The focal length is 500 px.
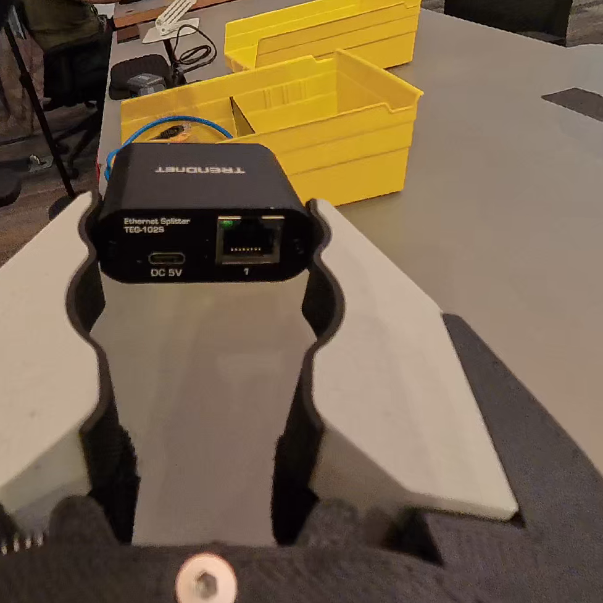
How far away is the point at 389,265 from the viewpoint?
10.9cm

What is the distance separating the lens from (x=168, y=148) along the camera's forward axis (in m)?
0.141

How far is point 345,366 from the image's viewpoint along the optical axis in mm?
84

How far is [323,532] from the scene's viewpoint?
0.063 metres

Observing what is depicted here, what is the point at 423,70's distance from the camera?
0.819 m

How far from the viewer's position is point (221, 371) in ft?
1.190

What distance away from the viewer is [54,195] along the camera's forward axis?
2141 millimetres

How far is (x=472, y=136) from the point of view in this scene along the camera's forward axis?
0.614 metres

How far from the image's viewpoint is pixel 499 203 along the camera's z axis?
500mm
